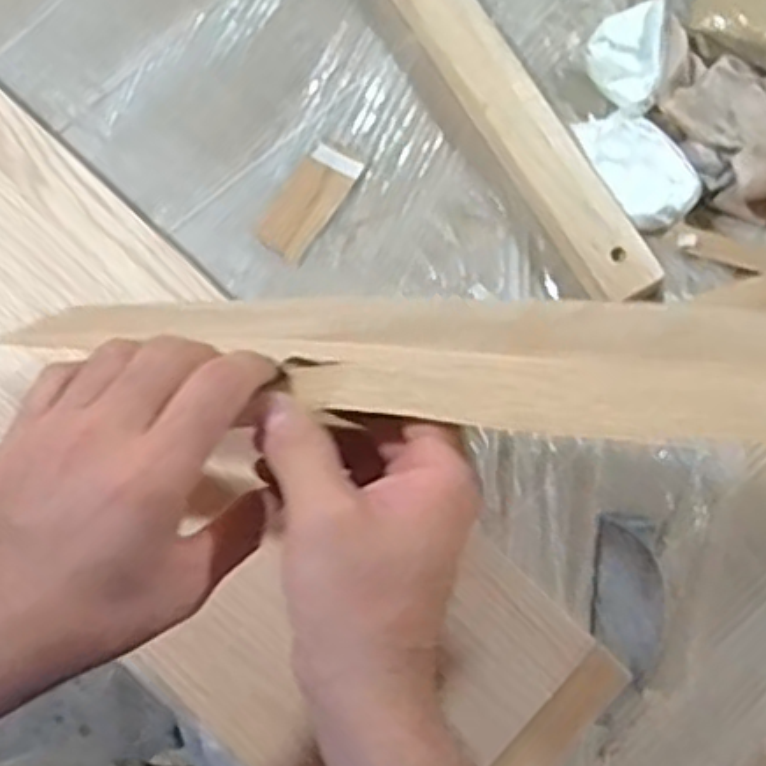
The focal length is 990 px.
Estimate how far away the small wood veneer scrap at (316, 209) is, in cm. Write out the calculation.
Endpoints: (342, 152), (272, 252)
Real span ≈ 7.9 cm
Apparent span = √((342 − 272)² + (252 − 152)²) = 122 px
Depth = focal length × real span ÷ apparent span = 990 × 7.9 ÷ 122 = 64.1 cm
